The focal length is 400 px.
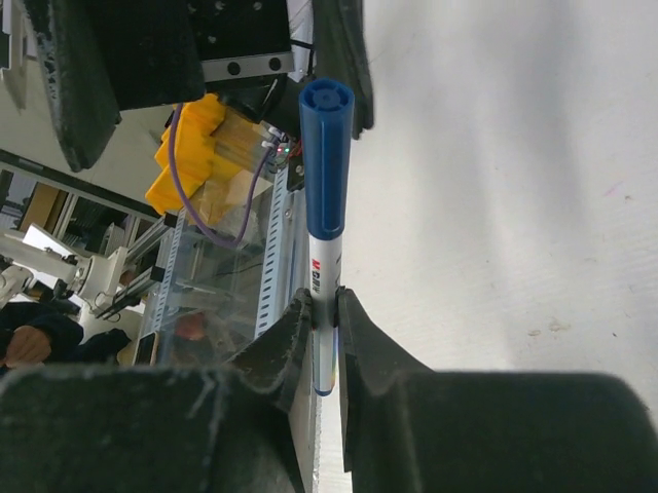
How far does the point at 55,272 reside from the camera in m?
0.94

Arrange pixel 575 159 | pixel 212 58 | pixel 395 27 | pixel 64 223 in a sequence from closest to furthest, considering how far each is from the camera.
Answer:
pixel 212 58 < pixel 575 159 < pixel 395 27 < pixel 64 223

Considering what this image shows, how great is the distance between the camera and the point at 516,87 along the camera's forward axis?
300 mm

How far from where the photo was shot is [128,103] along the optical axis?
17.9 cm

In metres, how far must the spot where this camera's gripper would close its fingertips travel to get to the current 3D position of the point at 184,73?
0.12

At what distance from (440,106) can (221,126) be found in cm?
60.0

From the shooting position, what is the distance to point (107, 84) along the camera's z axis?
15.2 centimetres

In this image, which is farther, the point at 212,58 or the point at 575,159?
the point at 575,159

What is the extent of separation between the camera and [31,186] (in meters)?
2.49

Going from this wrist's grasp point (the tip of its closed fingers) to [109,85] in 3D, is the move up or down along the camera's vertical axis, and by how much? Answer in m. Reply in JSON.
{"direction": "up", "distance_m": 0.081}

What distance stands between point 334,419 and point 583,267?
0.719 feet

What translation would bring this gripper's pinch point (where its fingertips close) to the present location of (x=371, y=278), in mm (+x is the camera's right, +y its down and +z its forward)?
(37, 8, 202)

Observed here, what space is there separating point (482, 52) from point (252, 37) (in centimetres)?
23.2

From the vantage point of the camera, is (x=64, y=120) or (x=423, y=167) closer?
(x=64, y=120)

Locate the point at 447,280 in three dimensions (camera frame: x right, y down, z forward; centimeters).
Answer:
(8.5, 2.3, 29.1)

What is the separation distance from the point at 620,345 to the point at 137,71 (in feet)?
0.87

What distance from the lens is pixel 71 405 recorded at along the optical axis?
3.2cm

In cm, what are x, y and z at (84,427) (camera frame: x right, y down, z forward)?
(-1.9, 1.4, 3.1)

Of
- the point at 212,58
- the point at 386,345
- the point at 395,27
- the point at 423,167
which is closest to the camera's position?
the point at 386,345

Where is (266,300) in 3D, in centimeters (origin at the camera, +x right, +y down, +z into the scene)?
(-7.5, 6.0, 47.4)

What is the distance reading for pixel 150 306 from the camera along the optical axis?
0.80 meters

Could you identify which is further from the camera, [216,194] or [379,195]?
[216,194]

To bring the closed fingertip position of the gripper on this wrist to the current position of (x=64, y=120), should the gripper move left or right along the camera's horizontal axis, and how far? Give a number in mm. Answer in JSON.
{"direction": "left", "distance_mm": 74}

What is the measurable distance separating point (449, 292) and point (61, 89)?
250 millimetres

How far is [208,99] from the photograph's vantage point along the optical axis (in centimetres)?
81.6

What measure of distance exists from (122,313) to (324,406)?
0.99 m

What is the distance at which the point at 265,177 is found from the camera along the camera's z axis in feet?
1.95
